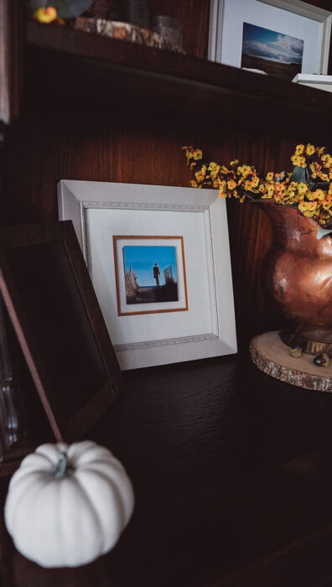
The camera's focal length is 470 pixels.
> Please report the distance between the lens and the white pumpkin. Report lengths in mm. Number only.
422
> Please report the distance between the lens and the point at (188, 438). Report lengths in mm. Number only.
595
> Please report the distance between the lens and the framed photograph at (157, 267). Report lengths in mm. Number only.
765
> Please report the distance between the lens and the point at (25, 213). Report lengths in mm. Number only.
713
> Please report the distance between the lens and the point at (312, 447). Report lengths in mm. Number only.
583
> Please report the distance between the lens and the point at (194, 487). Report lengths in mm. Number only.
521
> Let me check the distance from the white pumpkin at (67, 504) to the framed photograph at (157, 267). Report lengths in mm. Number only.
420
